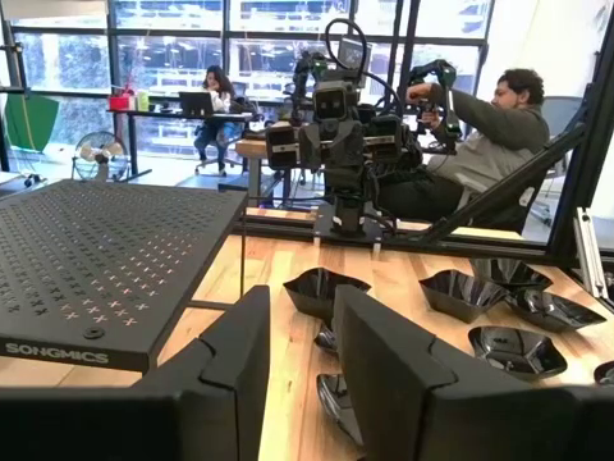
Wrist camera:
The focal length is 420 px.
The squarish black plate @ (518, 351) is located 43 cm from the end effector's fingertips.
